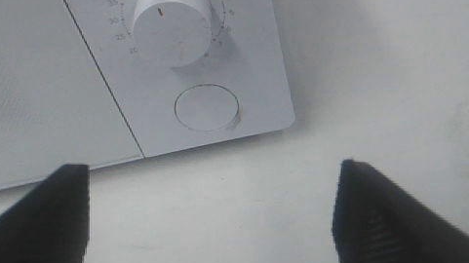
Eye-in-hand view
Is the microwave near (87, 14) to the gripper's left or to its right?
Left
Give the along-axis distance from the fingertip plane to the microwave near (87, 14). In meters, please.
Approx. 0.126 meters
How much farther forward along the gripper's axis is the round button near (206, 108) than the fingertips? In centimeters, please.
Approx. 14.3 centimeters
